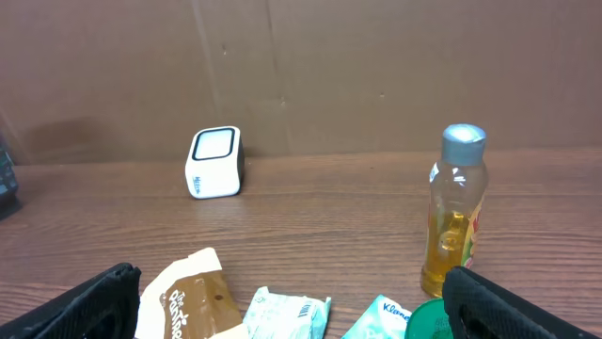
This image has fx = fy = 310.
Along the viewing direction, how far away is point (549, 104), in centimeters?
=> Approximately 51.5 cm.
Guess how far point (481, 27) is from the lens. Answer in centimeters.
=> 48.8 cm or so.
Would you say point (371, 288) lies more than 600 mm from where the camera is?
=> No.
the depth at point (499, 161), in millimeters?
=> Looks like 519 mm.
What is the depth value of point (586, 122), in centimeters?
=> Roughly 51.6 cm.
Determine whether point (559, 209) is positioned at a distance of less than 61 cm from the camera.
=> Yes.
